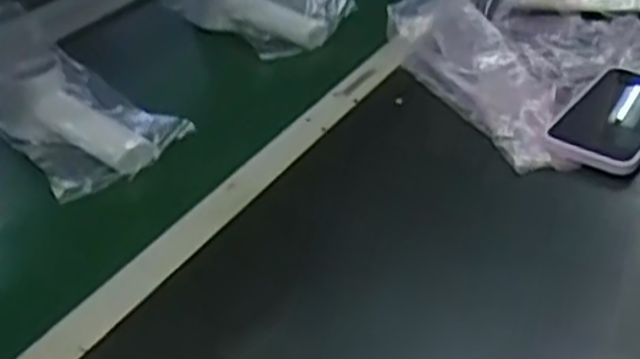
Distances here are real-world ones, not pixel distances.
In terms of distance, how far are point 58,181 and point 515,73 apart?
38.1 centimetres

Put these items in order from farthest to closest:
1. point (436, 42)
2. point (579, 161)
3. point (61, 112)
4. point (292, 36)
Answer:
point (292, 36) → point (436, 42) → point (61, 112) → point (579, 161)

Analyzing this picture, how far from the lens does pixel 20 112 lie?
713mm

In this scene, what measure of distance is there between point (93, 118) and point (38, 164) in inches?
2.18

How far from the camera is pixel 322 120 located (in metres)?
0.71

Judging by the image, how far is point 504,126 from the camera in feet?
2.17

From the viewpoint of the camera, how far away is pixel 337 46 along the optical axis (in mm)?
836

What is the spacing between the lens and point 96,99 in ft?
2.44

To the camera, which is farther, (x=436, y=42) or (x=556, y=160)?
(x=436, y=42)

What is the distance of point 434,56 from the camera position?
77.5cm

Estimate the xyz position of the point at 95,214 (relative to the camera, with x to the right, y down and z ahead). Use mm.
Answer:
(-172, 27, 673)

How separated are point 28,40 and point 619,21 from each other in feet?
1.77

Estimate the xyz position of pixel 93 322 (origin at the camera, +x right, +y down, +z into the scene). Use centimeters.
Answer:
(-13.7, 8.7, 53.1)

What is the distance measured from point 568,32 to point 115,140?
443 mm

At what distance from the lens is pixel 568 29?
0.83 metres

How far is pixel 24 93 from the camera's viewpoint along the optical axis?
0.71m

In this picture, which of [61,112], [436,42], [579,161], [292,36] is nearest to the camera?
[579,161]

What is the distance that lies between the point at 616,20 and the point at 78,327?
58.7 cm

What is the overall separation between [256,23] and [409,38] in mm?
178

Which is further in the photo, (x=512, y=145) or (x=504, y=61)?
(x=504, y=61)

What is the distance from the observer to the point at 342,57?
836mm

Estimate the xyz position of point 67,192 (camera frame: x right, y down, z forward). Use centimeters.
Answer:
(-18.8, 0.9, 65.6)

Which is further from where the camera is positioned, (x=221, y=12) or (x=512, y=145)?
(x=221, y=12)
